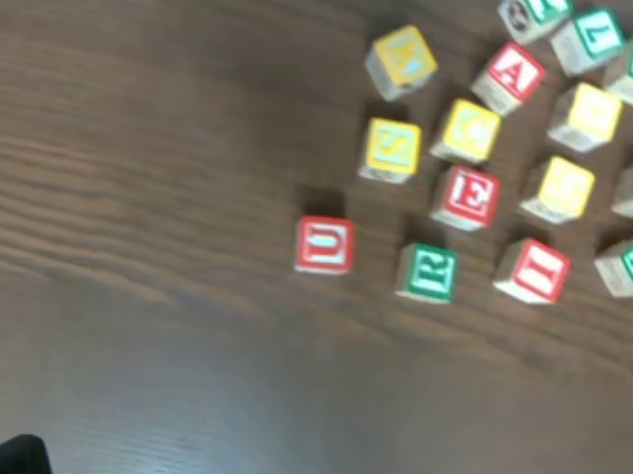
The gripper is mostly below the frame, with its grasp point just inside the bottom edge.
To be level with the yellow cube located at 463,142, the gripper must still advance 29.7 centimeters.
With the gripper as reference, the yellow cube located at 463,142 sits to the right.
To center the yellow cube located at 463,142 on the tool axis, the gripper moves 7.3 centimeters to the right and 3.1 centimeters down.
